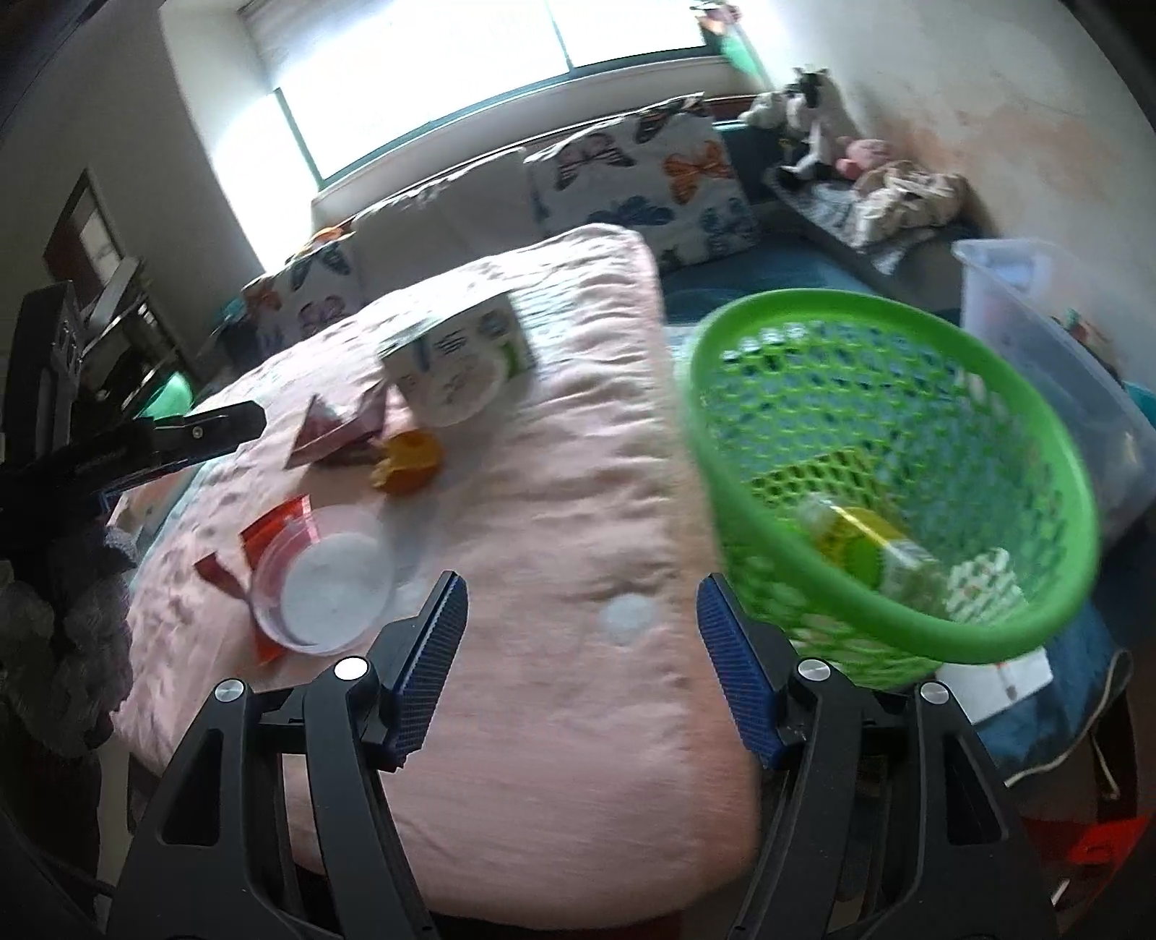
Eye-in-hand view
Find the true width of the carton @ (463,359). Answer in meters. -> 0.102 m
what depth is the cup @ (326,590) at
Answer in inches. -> 8.7 in
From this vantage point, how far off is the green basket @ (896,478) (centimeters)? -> 31.6 cm
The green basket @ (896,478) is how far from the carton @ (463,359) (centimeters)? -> 36.7 cm
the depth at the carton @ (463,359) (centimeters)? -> 29.8 cm
